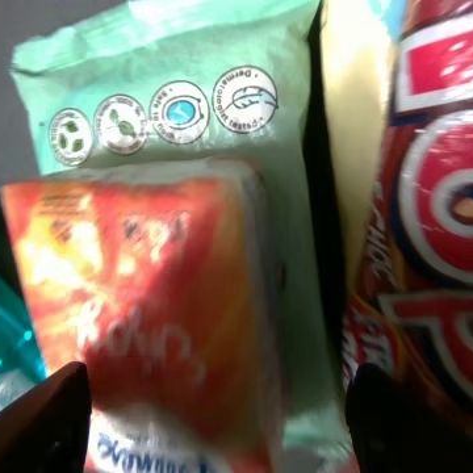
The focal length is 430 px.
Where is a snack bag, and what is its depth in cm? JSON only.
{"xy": [138, 237], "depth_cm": 8.1}
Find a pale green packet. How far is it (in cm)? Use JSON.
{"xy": [167, 80], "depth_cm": 9.9}
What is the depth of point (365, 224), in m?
0.090
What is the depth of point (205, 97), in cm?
9.6
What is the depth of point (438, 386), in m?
0.089
